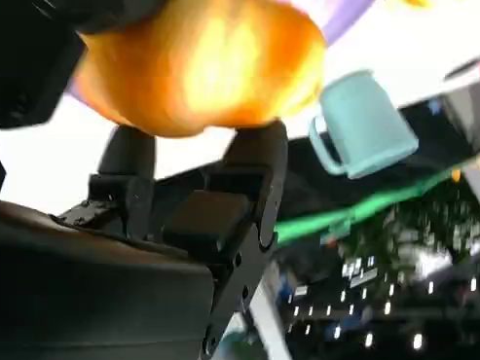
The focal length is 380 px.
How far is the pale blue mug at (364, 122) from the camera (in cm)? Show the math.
True size ≈ 9.5 cm
Edges: (315, 152), (393, 105)
Size in pixels = √((393 − 315)² + (152 − 105)²) = 91 px
Depth = focal length × true size / size in pixels = 380 × 9.5 / 91 = 39.7 cm
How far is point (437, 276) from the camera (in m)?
4.369
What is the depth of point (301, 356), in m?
4.675
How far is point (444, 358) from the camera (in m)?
4.301
